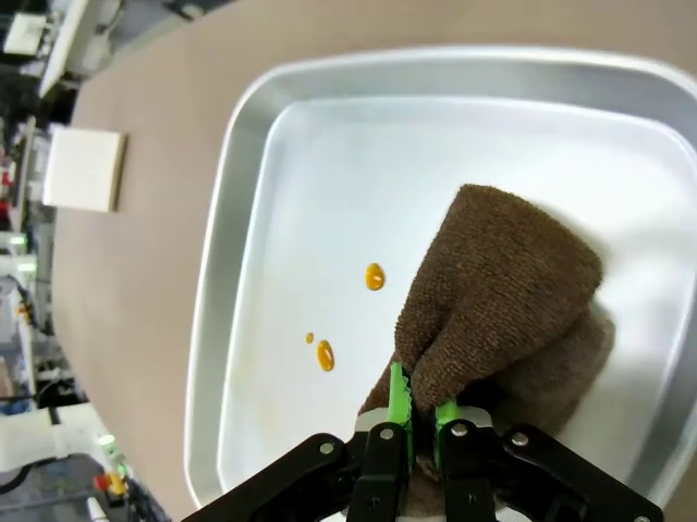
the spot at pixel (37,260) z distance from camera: 1643 millimeters.
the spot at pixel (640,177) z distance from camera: 126 millimeters.
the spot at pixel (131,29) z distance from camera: 2664 millimeters.
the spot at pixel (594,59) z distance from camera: 124 millimeters.
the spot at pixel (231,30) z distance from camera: 305 millimeters.
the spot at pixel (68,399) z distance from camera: 2031 millimeters.
